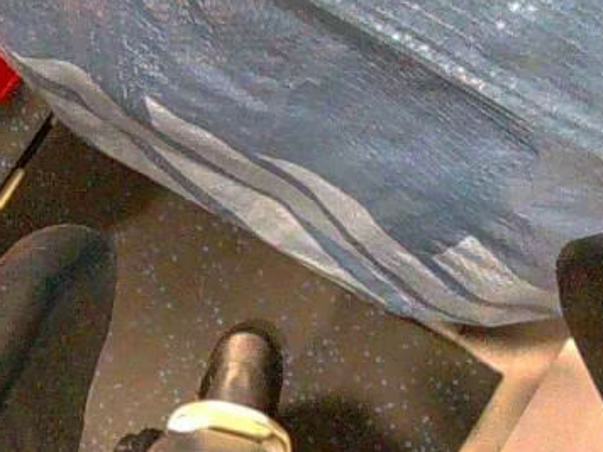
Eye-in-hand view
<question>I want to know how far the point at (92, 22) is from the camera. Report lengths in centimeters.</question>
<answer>Approx. 23.3 centimeters.</answer>
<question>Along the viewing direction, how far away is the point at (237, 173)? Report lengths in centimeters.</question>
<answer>Approx. 31.4 centimeters.</answer>
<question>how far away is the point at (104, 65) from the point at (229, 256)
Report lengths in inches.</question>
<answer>Approx. 15.4 inches.</answer>
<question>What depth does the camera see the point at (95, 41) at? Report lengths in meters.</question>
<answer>Approx. 0.246 meters.</answer>
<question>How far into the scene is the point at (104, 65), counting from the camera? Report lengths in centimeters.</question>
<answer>Approx. 26.0 centimeters.</answer>
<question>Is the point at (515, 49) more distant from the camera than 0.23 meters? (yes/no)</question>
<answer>No.</answer>
